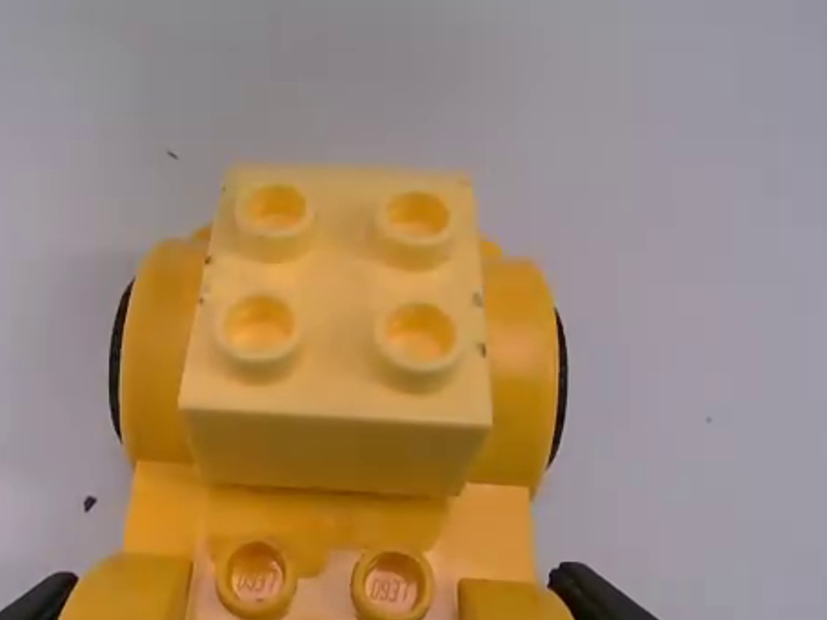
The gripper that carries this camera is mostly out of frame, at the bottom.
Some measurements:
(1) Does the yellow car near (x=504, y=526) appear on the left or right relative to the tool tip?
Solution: Right
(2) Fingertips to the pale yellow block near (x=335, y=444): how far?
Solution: 3.0cm
